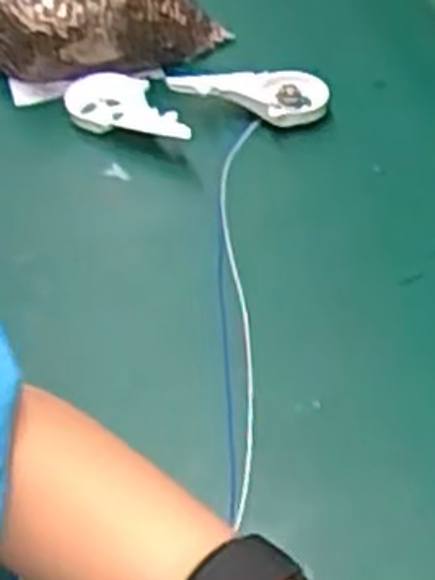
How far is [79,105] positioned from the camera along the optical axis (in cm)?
68.5

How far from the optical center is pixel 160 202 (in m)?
0.62

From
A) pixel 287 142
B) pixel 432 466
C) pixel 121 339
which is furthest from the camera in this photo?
pixel 287 142

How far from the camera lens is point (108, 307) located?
1.822ft

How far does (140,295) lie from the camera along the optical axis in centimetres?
55.6

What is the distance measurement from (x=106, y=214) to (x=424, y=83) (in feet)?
0.73

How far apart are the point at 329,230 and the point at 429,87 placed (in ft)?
0.48

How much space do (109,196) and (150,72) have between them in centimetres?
10.3

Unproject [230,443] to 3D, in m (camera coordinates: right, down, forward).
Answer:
(0.006, 0.076, 0.518)

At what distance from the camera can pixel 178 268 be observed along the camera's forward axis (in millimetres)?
568

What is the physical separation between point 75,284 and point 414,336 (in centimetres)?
18.2

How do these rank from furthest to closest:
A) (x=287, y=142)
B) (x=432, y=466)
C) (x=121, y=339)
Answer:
(x=287, y=142), (x=121, y=339), (x=432, y=466)

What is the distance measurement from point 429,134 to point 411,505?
0.27m

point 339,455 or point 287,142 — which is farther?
point 287,142

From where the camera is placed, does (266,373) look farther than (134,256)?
No

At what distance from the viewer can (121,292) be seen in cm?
55.9

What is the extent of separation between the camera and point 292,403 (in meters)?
0.51

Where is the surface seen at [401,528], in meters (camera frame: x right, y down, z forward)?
(0.081, 0.105, 0.457)

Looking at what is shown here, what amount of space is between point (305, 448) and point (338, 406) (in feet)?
0.09

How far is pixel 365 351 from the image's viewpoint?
518 mm

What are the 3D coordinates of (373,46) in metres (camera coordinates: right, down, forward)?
(0.105, -0.163, 0.714)

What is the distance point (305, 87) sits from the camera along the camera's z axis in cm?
66.8
